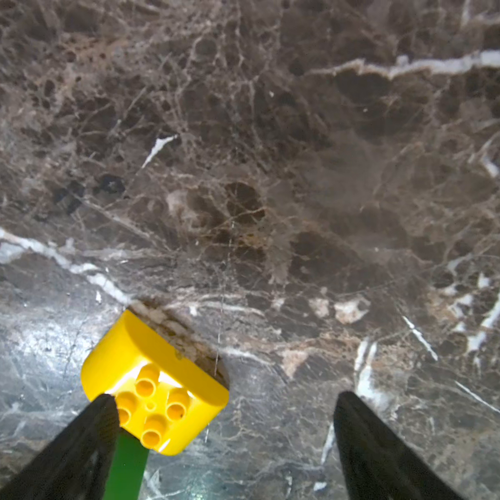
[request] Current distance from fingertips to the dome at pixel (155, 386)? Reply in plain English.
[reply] Looks like 3.5 centimeters.
